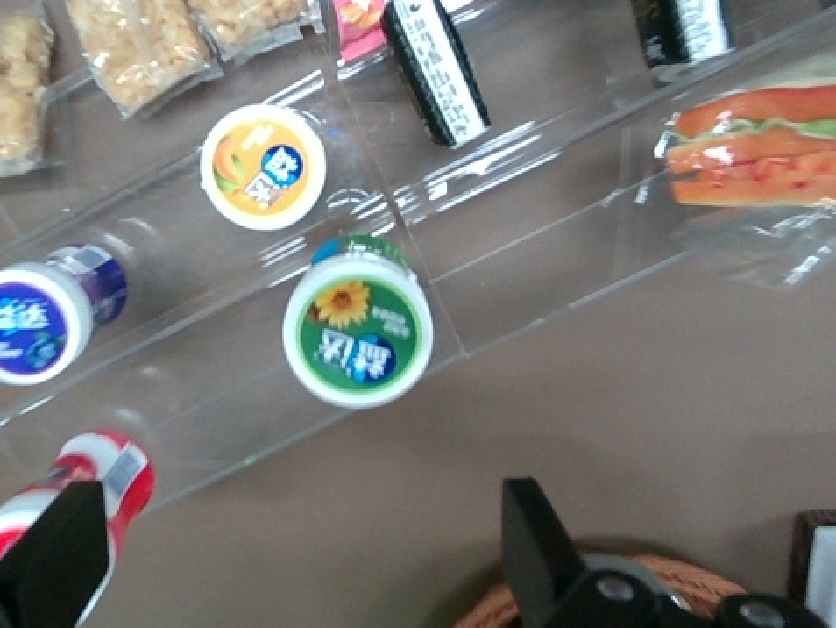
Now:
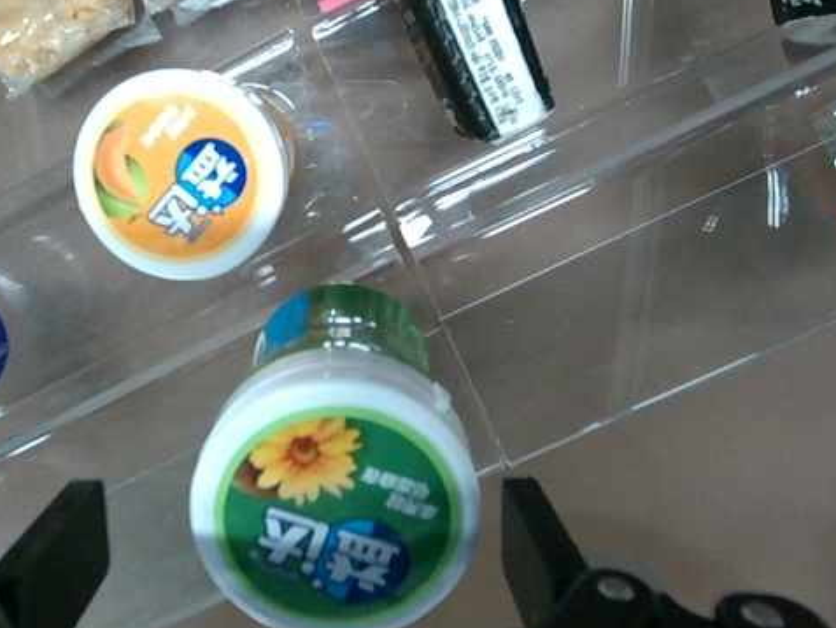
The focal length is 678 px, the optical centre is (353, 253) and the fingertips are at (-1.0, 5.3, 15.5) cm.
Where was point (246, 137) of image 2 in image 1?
[302, 144]
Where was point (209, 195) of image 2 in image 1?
[280, 178]
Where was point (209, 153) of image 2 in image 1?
[281, 153]
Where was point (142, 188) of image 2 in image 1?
[241, 174]
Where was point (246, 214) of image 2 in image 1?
[302, 190]
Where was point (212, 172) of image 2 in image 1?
[283, 165]
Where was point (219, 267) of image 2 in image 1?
[286, 221]
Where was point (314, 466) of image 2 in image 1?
[347, 307]
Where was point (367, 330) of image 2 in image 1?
[373, 249]
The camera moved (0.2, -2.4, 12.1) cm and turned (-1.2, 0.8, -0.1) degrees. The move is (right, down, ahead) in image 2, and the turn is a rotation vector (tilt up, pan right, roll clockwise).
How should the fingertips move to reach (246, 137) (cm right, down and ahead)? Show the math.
Match in image 1: (302, 144)
Lens distortion: too large to triangulate
Depth by eye ≈ 17.2 cm
Right of the camera = (x − centre x) × depth ÷ focal length = (246 − 353) × 17.2 ÷ 678 = -2.7 cm
Down from the camera = (y − centre y) × depth ÷ focal length = (137 − 253) × 17.2 ÷ 678 = -2.9 cm
From the fingertips = (right, down, depth) − fingertips = (-2.7, -2.9, 17.2) − (-1.0, 5.3, 15.5) = (-1.7, -8.2, 1.7) cm
Would the fingertips close on that exact spot? no
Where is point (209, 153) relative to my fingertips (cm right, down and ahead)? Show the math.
Match in image 1: (281, 153)
Lens distortion: small
Without the rotation = (281, 153) rotated by (1.2, -0.8, 0.1) degrees = (271, 138)
Shift in x = 271 − 209 = 62 px
Pixels from centre = 271 − 353 = -82 px
Depth = (focal length × move right − pixels from centre × move ahead) ÷ shift = (678 × 0.2 − (-82) × 12.1) ÷ 62 = (135.6 − (-992.2)) ÷ 62 = 1127.8 ÷ 62 = 18.2 cm
Right of the camera = (x − centre x) × depth ÷ focal length = (209 − 353) × 18.2 ÷ 678 = -3.9 cm
Down from the camera = (y − centre y) × depth ÷ focal length = (153 − 253) × 18.2 ÷ 678 = -2.7 cm
From the fingertips = (right, down, depth) − fingertips = (-3.9, -2.7, 18.2) − (-1.0, 5.3, 15.5) = (-2.9, -8.0, 2.7) cm
Would the fingertips close on that exact spot? no
